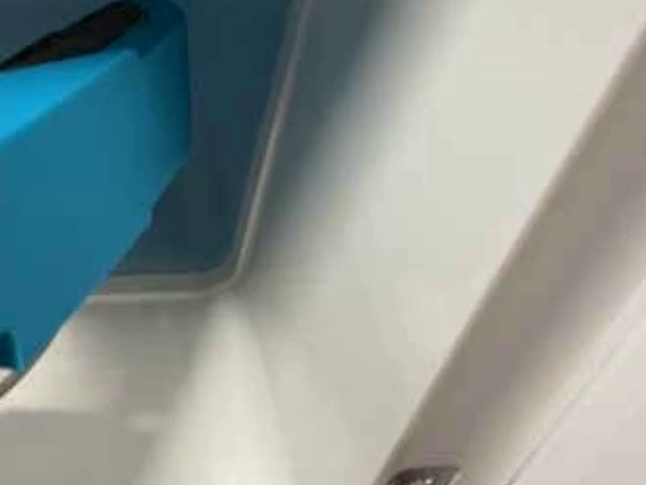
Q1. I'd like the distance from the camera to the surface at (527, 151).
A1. Roughly 104 millimetres from the viewpoint.

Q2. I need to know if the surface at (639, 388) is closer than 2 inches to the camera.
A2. No.

